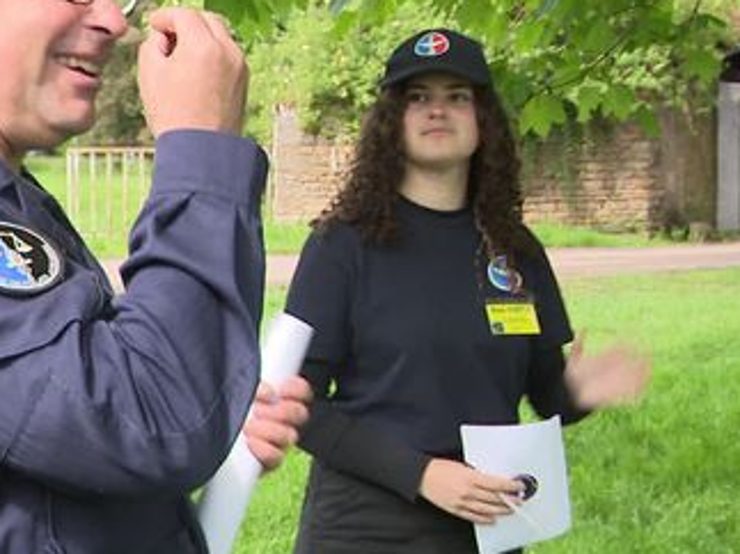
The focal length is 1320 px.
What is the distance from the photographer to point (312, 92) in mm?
19348

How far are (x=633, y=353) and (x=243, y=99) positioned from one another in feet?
5.57

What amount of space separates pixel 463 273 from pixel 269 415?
102cm

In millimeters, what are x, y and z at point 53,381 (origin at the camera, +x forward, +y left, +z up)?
(1101, 262, -86)

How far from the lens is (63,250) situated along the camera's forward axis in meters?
1.33

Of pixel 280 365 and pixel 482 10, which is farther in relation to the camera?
pixel 482 10

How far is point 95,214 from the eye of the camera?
17358 millimetres

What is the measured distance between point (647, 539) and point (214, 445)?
13.5 ft

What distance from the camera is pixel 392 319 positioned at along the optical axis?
8.40 feet

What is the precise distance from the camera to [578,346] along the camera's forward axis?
281 centimetres

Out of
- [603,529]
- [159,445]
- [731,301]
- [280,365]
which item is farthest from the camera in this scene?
[731,301]

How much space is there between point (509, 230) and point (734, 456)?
377 cm

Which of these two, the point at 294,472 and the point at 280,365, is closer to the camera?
the point at 280,365

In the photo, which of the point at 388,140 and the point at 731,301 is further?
the point at 731,301

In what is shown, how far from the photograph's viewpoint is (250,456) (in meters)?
1.66

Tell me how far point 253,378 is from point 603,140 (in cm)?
1870

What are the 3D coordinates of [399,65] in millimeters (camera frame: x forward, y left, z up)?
(2756, -63, 445)

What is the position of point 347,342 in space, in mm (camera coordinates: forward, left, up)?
(2587, 45, -127)

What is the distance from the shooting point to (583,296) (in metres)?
12.5

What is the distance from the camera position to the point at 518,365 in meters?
2.68

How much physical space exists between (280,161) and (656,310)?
9639 mm

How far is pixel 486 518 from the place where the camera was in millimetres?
2494

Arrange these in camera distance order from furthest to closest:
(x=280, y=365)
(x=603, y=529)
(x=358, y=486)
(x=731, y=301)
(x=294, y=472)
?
(x=731, y=301) > (x=294, y=472) > (x=603, y=529) > (x=358, y=486) > (x=280, y=365)
